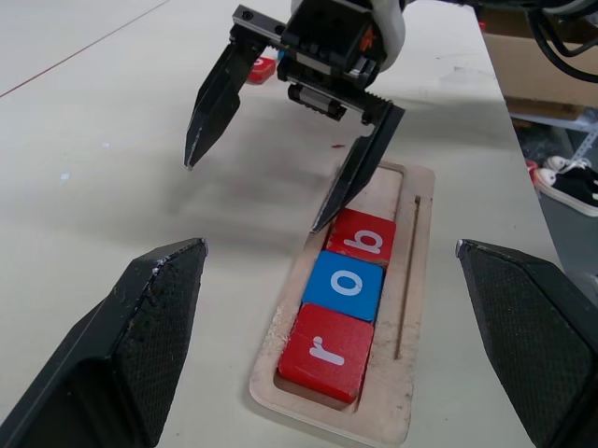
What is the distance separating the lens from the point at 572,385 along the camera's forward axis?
6.1 cm

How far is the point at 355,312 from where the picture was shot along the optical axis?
15.6 centimetres

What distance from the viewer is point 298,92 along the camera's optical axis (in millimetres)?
212

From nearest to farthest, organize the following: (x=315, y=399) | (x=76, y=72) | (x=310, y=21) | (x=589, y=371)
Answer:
1. (x=589, y=371)
2. (x=315, y=399)
3. (x=310, y=21)
4. (x=76, y=72)

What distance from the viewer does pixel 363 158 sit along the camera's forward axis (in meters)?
0.18

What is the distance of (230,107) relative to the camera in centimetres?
21.0

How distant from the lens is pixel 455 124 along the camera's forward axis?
29.9cm

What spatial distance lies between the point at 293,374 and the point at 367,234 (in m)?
0.08

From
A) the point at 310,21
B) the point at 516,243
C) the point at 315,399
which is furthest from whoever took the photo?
the point at 516,243

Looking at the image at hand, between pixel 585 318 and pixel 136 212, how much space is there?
0.19 metres

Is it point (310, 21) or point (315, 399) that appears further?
point (310, 21)

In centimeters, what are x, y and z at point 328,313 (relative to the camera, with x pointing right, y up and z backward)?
(1.3, -3.6, -15.4)

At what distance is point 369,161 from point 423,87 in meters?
0.21

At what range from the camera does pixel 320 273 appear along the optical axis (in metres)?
0.17

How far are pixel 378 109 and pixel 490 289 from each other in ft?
0.42

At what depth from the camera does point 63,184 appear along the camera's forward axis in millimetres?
205

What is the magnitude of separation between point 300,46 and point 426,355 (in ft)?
0.50

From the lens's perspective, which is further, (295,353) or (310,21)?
(310,21)

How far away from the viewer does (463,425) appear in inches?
5.27

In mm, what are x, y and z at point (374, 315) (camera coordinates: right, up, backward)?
(32, -38, -157)

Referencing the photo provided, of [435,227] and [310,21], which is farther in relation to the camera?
[435,227]

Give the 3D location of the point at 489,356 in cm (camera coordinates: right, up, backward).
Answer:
(4.5, -3.1, -8.7)

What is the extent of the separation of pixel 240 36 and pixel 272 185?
0.271ft
